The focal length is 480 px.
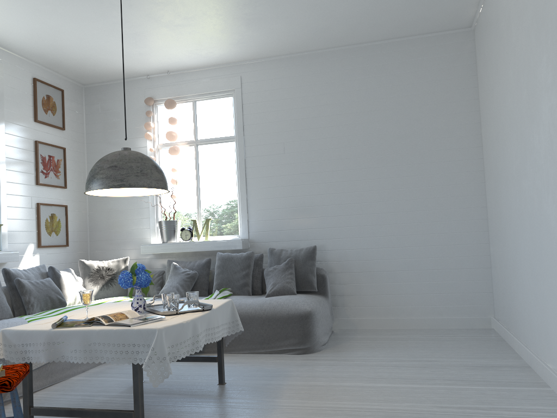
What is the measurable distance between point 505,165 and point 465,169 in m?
1.24

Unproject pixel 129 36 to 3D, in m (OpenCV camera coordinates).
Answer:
(-1.77, -2.14, 5.71)

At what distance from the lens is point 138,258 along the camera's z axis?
7009 mm

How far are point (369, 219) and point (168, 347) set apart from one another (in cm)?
389

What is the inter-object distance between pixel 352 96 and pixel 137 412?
4.79m

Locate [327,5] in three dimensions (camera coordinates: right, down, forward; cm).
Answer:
(52, -229, 519)

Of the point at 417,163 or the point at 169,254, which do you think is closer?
the point at 417,163

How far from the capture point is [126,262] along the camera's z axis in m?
6.64

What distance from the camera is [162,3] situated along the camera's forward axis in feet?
16.3

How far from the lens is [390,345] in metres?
5.16

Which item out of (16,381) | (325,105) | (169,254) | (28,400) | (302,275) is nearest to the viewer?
(16,381)

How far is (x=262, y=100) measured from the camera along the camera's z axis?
662 cm

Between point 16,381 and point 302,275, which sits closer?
point 16,381

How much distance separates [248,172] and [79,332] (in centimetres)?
408

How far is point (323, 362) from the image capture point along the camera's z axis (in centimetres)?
458

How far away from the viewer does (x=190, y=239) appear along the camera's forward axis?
6.58m

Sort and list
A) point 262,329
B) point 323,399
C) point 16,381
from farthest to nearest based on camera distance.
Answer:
1. point 262,329
2. point 323,399
3. point 16,381

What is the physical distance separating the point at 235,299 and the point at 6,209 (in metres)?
2.94

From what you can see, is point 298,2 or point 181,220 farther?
point 181,220

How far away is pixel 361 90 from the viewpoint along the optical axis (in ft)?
20.6

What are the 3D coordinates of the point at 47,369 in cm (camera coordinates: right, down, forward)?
(-203, 134, 424)

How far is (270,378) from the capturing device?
164 inches

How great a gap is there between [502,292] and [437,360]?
4.34ft
